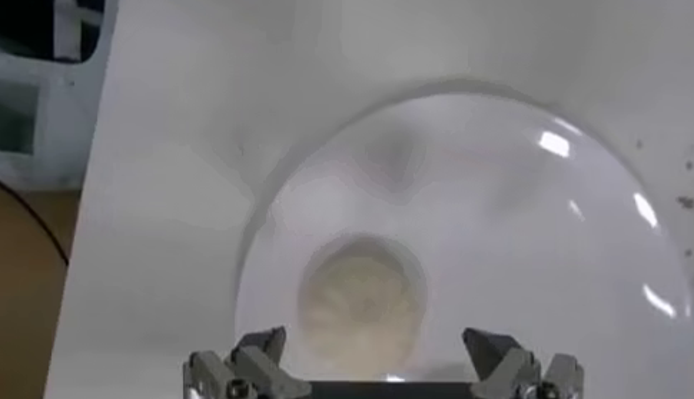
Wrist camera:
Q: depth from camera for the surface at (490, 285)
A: I'd say 0.334 meters.
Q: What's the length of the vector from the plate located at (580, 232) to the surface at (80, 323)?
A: It comes to 0.357 meters.
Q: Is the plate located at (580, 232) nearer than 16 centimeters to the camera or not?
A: no
